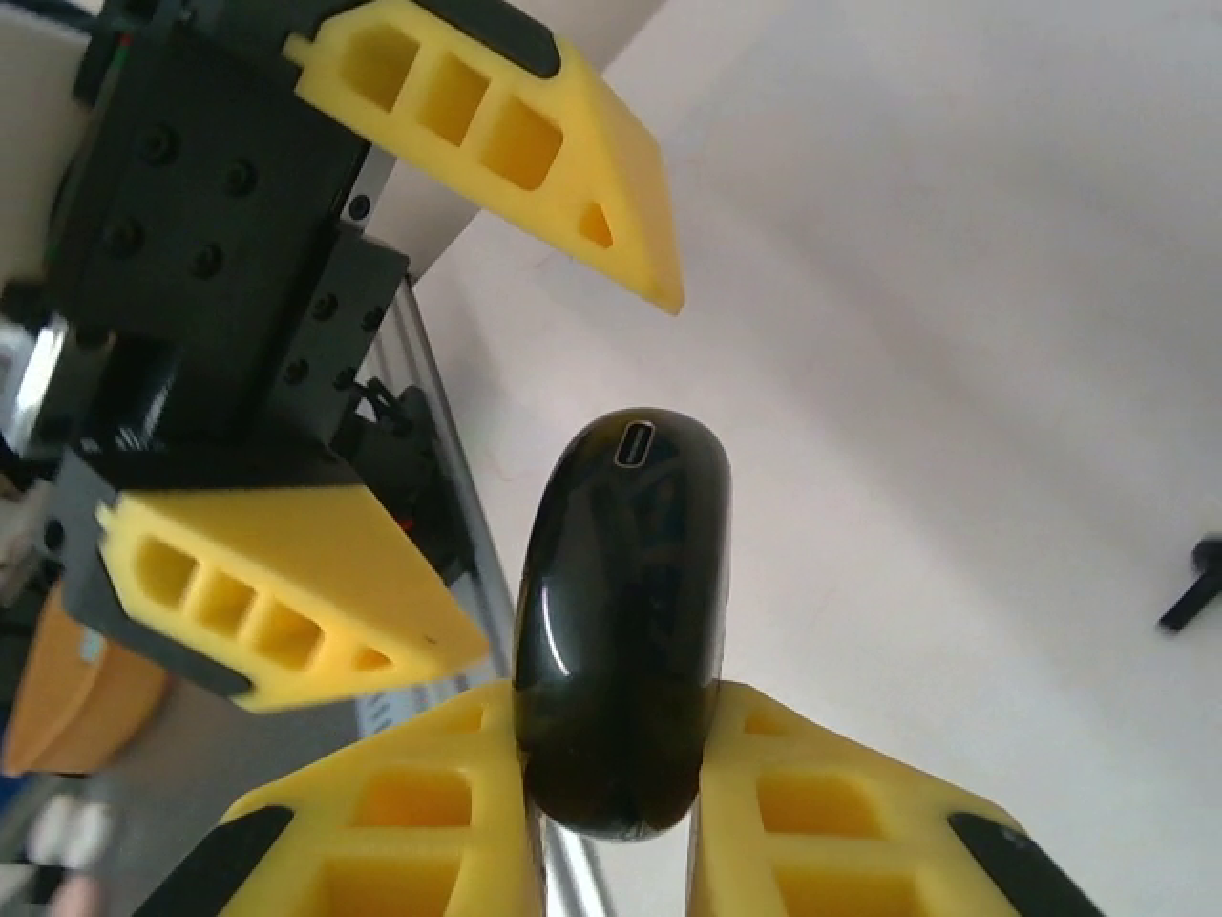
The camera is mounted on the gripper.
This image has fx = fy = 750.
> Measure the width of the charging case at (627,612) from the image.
Approx. 2.0 centimetres.
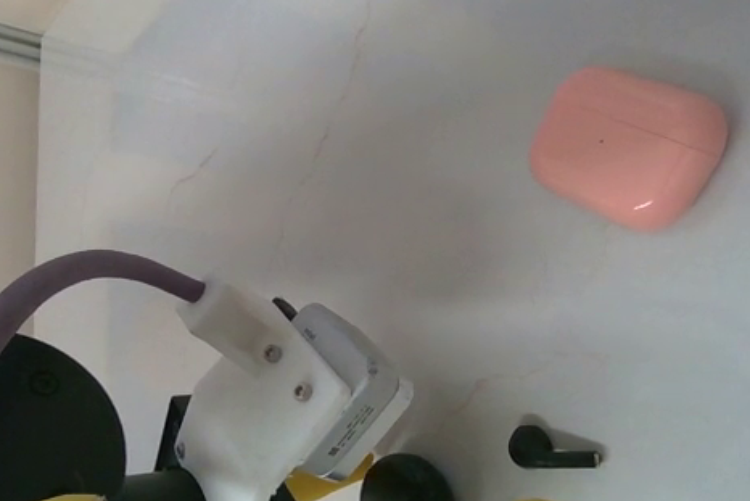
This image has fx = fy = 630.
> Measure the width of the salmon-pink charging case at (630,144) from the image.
Approx. 5.8 centimetres.
